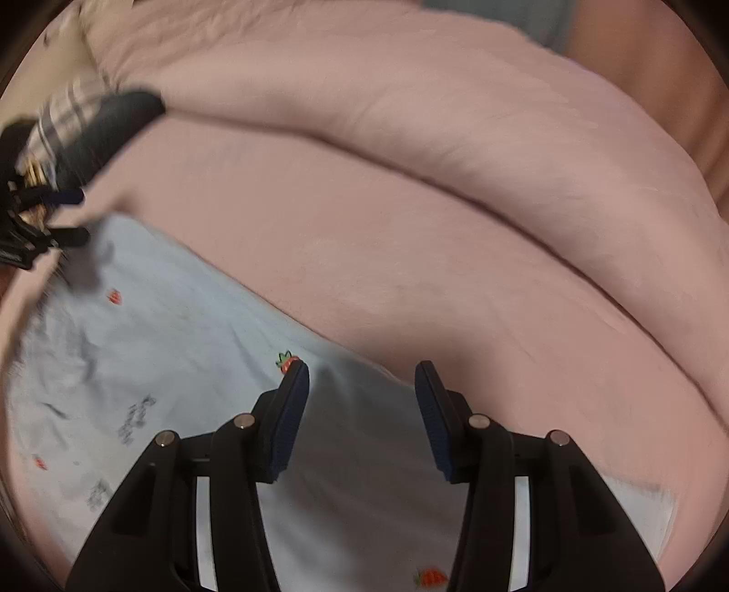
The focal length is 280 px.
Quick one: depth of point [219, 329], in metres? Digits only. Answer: 0.168
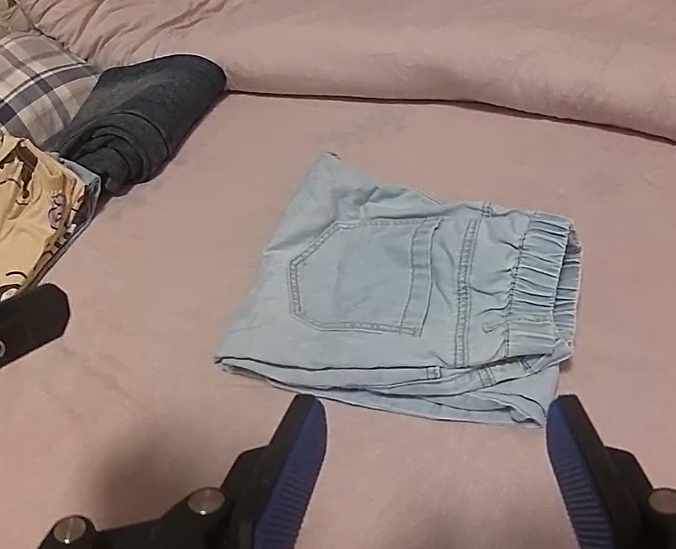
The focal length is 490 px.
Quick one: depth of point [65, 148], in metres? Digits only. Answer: 0.548
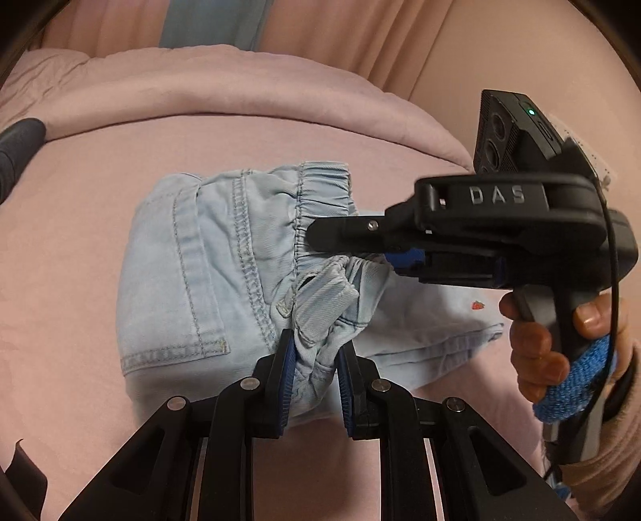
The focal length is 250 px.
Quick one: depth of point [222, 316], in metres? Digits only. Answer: 0.126
